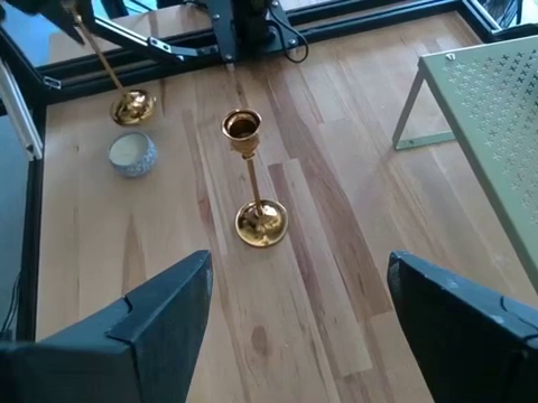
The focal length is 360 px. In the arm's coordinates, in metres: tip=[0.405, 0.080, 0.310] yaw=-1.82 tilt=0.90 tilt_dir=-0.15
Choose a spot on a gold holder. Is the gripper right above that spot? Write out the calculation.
Gold holder: at (261, 217)
Going straight down, the gripper lands at: (318, 371)
Gap right in the image ≈ -0.061 m
Gap up in the image ≈ 0.174 m
Image right, in the arm's axes = (cos(yaw), sin(yaw)) = (cos(-1.82), sin(-1.82)) = (-0.247, -0.969)
Image up, in the arm's axes = (-sin(yaw), cos(yaw)) = (0.969, -0.247)
Move = gap right * image right + gap up * image up = -0.061 * (-0.247, -0.969) + 0.174 * (0.969, -0.247) = (0.184, 0.016) m
Goal = tip + move = (0.405, 0.080) + (0.184, 0.016) = (0.589, 0.096) m
Length of the move = sqrt(0.184^2 + 0.016^2) = 0.185 m
Lined up (within 0.02 m)? 0.185 >= 0.02, so no
